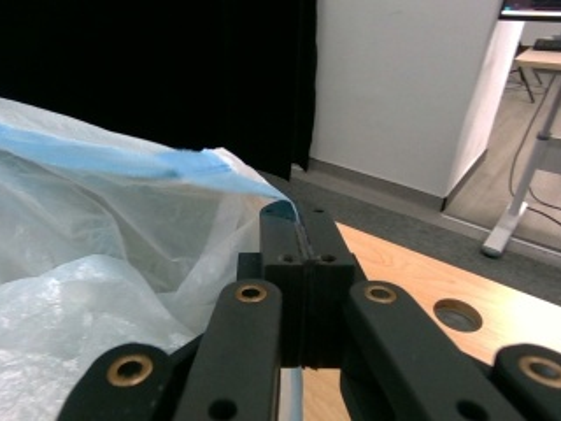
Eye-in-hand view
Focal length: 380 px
Query: I need the depth offset of the spot at pixel column 318, row 74 relative to the spot at pixel column 330, row 404, please. Use m. Leave out the unit.
Result: 1.58
Query: Distance of the spot at pixel column 507, row 67 from the lens (m)? Leave out the unit.
Result: 1.96
Query: Which one is more distant from the lens: the spot at pixel column 486, row 155 or the spot at pixel column 332, row 114?
Result: spot at pixel column 486, row 155
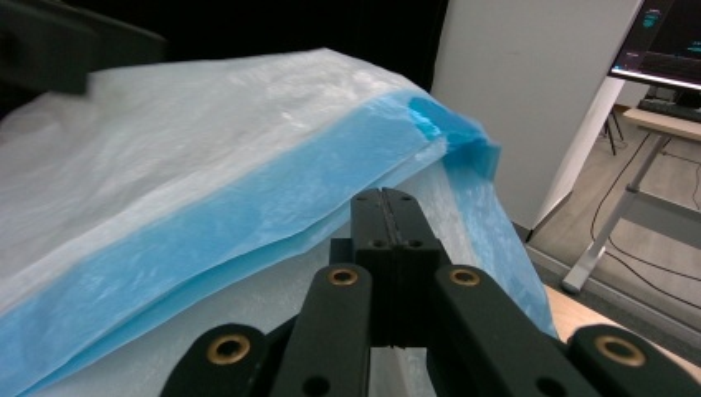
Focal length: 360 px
Query: I need the depth offset of the spot at pixel column 624, row 143 relative to the spot at pixel column 680, row 295, please. Use m. Leave out the unit.
Result: 2.02
Query: Distance of the spot at pixel column 624, row 148 from the lens (m)? Leave out the unit.
Result: 3.46
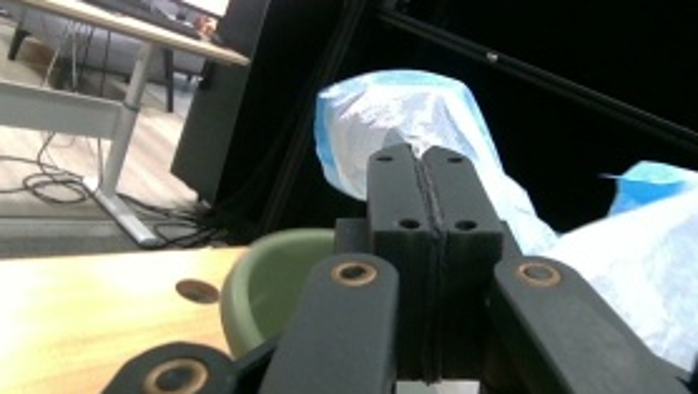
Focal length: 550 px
Query: I need the depth offset of the spot at pixel column 674, row 101 relative to the spot at pixel column 38, row 274, please. Use m. Leave out the unit.
Result: 0.66
Query: Distance of the spot at pixel column 465, row 375 from the lens (m)? Leave out the unit.
Result: 0.09
